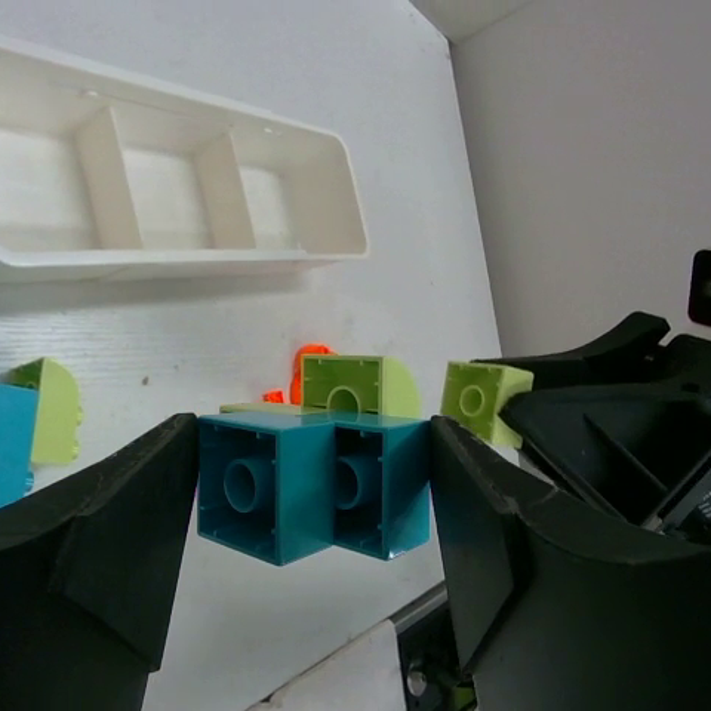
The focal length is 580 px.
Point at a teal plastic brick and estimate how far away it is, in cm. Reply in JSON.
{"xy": [382, 452], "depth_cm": 13.9}
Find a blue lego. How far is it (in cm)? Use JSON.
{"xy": [2, 482], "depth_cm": 23.7}
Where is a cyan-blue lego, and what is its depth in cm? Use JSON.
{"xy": [294, 485], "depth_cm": 13.2}
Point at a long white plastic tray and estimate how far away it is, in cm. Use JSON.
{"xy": [70, 166], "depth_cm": 31.4}
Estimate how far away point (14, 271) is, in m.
0.251
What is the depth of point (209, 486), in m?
0.145
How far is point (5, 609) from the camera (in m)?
0.062
